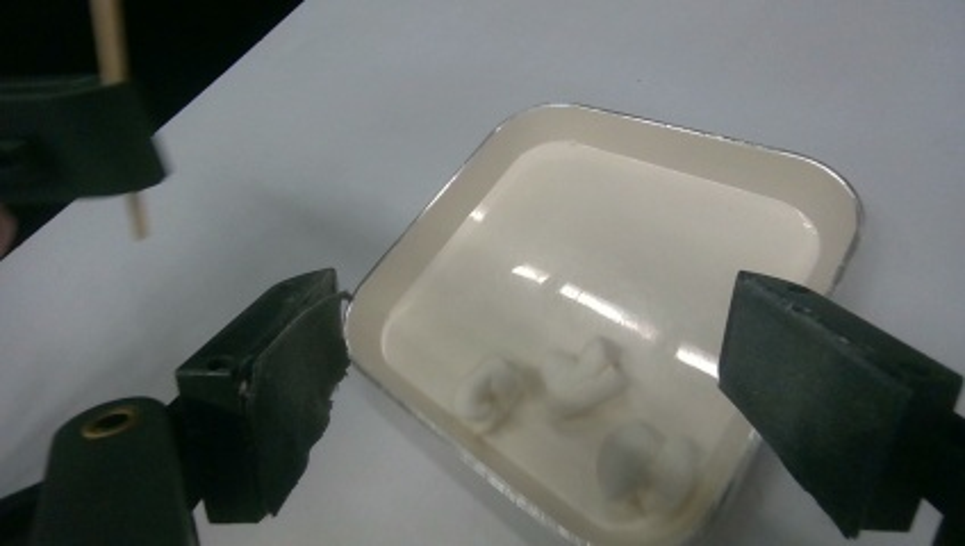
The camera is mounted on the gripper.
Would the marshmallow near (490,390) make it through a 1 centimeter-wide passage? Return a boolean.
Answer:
false
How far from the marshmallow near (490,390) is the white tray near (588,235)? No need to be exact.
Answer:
8 centimeters
